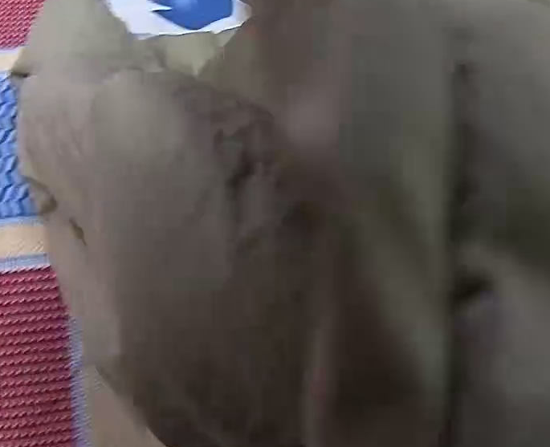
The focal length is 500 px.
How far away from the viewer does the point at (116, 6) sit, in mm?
About 334 millimetres.

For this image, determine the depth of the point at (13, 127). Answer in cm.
About 28.0 centimetres.

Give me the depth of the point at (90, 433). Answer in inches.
About 9.8 inches.

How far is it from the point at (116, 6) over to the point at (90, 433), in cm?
About 28.4 centimetres.

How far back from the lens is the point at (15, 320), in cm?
About 25.1 centimetres.

